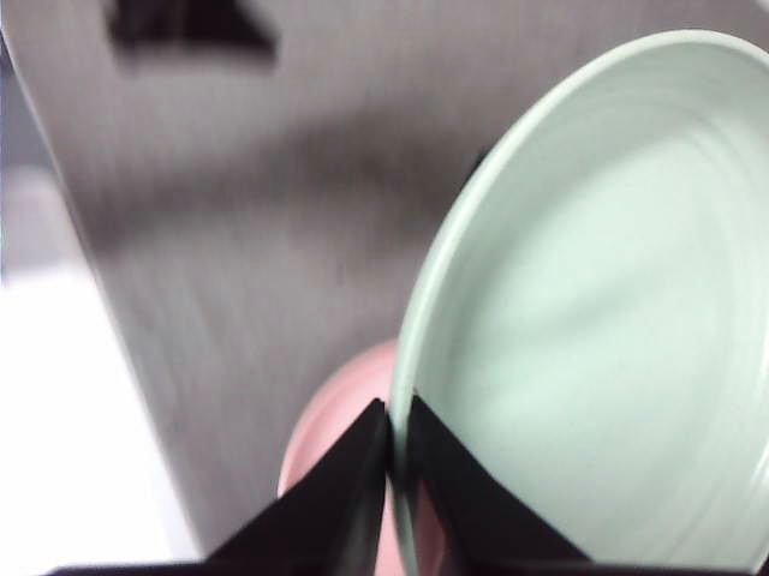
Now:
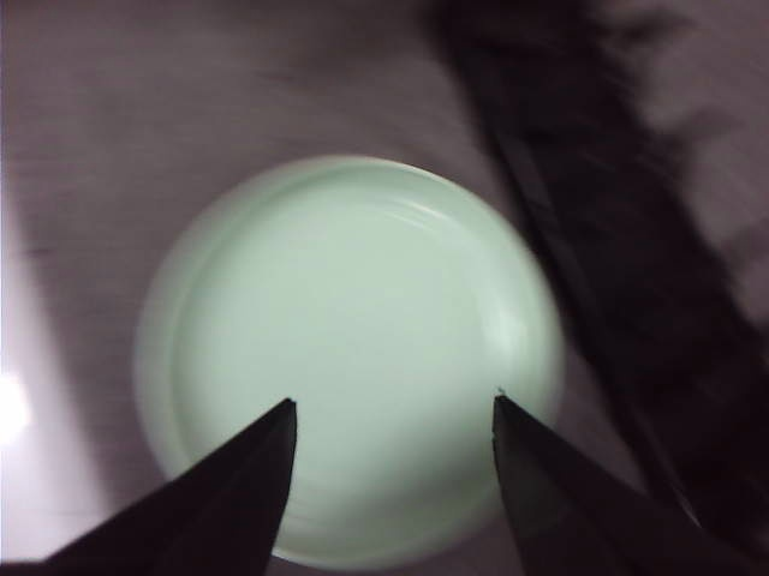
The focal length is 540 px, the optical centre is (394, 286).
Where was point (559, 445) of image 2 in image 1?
on the gripper
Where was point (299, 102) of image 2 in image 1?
[369, 303]
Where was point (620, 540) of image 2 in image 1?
on the gripper
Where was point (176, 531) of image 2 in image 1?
on the gripper
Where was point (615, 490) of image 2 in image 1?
on the gripper
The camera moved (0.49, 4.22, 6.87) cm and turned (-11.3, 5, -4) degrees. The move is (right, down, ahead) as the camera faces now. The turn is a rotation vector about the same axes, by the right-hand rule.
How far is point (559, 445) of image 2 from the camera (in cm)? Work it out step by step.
Same point in image 1: it moves with the camera, so can't triangulate
Depth: about 9.5 cm
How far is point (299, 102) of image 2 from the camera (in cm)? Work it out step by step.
Same point in image 1: (369, 303)
Lens distortion: small
Without the rotation = (369, 303) rotated by (11.3, -5, 4) degrees = (323, 192)
Parallax in y = 192 - 102 = 90 px
Pixels from centre = 192 - 286 = -94 px
Depth = (focal length * move down - pixels from centre * move ahead) / parallax = (540 * 4.22 - (-94) * 6.87) / 90 = (2278.8 - (-645.78)) / 90 = 2924.58 / 90 = 32.5 cm
